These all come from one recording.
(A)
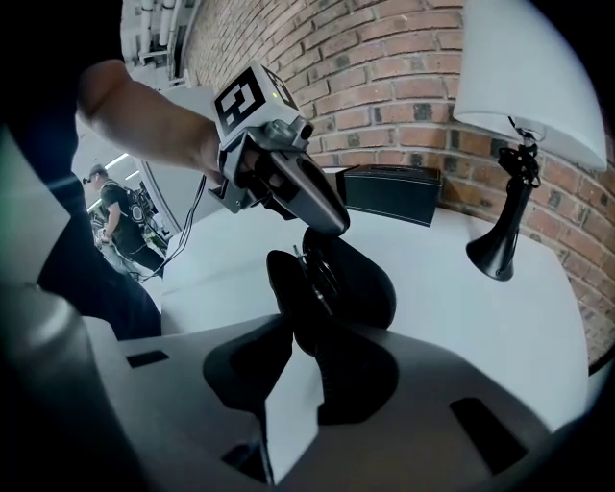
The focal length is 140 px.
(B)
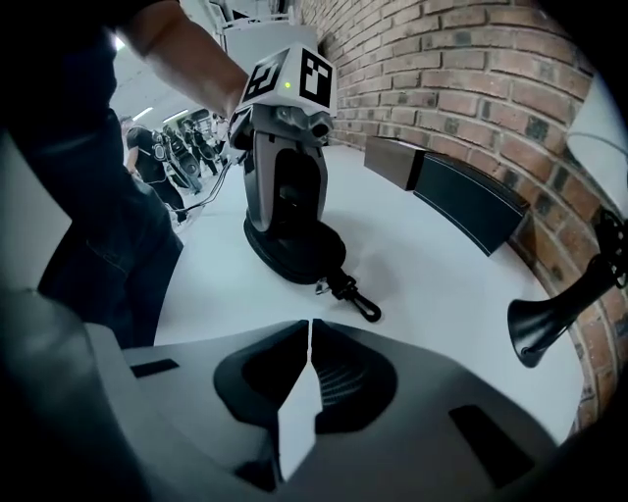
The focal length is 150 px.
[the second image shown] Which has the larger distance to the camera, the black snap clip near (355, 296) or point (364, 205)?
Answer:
point (364, 205)
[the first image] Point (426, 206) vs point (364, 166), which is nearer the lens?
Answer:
point (426, 206)
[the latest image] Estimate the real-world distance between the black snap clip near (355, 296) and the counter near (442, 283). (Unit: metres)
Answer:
0.110
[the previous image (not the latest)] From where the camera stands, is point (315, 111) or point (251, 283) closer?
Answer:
point (251, 283)
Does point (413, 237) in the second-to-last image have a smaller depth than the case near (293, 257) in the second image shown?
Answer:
No
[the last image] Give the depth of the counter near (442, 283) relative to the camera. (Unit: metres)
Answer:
0.139
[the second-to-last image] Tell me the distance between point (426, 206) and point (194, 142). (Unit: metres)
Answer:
0.367
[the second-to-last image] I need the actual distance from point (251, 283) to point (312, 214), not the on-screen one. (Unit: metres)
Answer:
0.168
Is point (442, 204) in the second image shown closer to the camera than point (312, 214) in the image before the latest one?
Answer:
No
